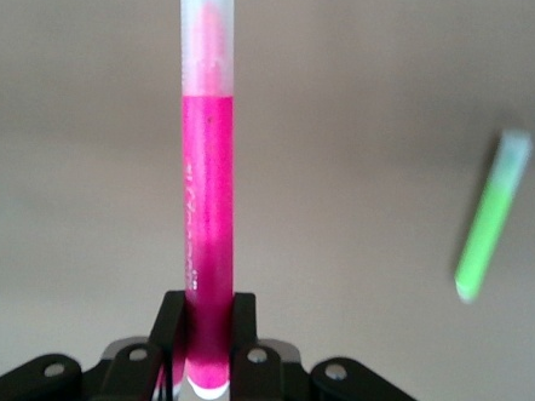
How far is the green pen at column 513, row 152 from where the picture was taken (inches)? 11.1 in
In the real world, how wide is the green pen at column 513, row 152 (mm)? 19 mm
